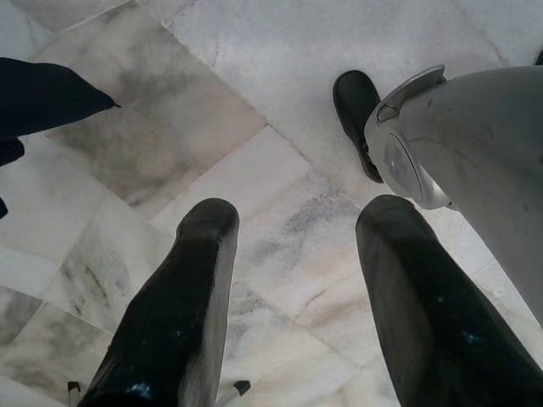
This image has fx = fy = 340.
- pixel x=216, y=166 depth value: 610 mm
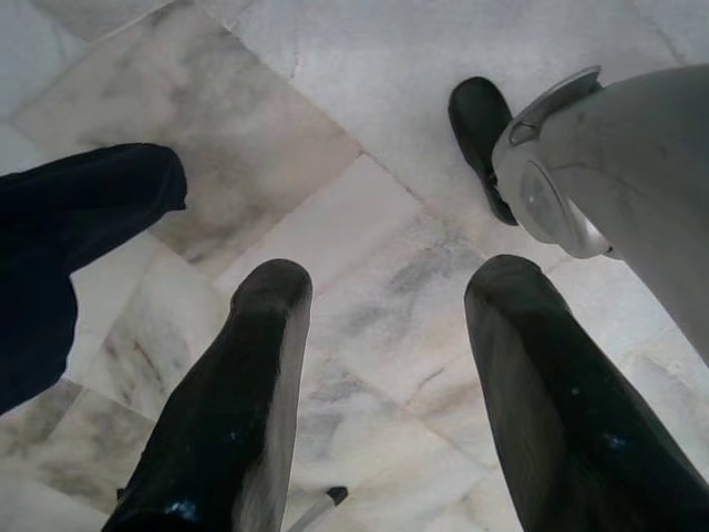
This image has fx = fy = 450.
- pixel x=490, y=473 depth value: 744 mm
